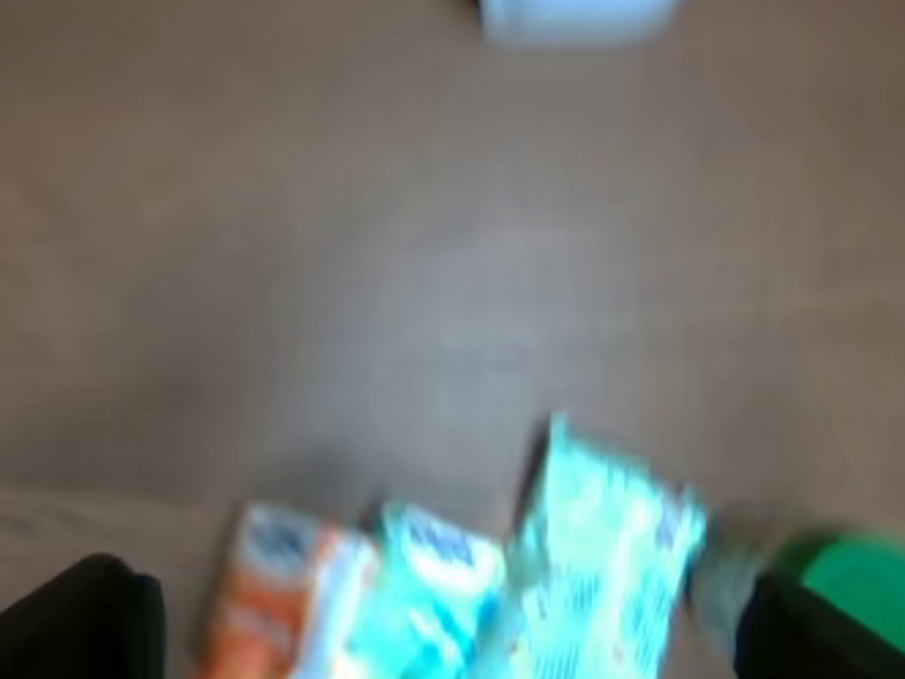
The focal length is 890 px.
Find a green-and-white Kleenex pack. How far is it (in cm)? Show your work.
Pixel: (440, 565)
Endpoints: (366, 596), (473, 643)
Size in pixels = √((473 - 366)² + (643 - 596)²) = 117 px
Physical size ≈ 4.5 cm
Depth = focal length × physical size / size in pixels = 890 × 4.5 / 117 = 34.2 cm
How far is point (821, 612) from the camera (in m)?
0.081
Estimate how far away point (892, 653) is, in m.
0.073
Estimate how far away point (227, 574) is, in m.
0.338
